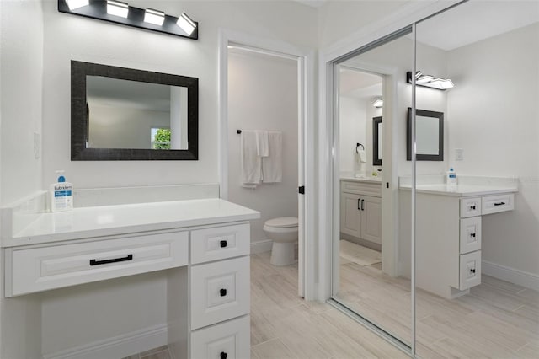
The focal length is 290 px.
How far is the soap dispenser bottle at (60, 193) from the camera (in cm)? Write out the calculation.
Edges: (61, 170), (61, 211)
Physical size ≈ 20.4 cm
Size in the image = 211 - 170 = 41 px
Depth = focal length · physical size / size in the image = 290 · 20.4 / 41 = 144.3 cm
